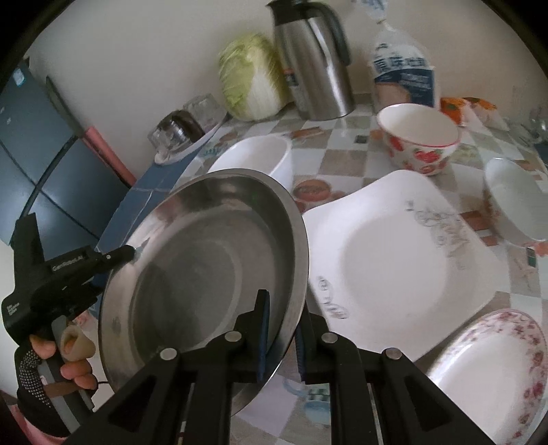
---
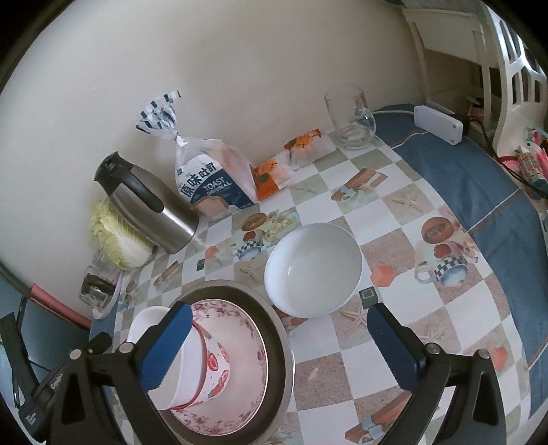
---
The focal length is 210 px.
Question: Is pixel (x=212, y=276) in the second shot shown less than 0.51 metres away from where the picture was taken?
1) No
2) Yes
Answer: 2

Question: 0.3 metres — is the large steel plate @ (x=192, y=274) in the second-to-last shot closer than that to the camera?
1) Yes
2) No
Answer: 1

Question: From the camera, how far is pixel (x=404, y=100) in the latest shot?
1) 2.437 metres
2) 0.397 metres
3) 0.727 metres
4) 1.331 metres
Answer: 2

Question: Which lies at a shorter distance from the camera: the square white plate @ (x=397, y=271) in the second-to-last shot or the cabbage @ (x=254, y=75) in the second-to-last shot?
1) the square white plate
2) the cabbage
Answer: 1

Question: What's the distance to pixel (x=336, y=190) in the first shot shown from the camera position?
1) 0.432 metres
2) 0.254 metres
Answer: 2

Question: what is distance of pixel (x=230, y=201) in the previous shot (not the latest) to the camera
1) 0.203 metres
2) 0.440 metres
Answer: 1

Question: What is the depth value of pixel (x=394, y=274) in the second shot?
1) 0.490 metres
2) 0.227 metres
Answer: 2

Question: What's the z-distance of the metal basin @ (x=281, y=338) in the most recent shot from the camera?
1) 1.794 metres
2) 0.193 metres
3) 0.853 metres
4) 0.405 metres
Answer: 2

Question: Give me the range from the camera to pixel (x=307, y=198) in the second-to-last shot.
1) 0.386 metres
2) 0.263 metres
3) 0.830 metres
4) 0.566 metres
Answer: 2

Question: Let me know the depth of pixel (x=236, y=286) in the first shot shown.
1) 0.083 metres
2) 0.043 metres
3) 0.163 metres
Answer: 3

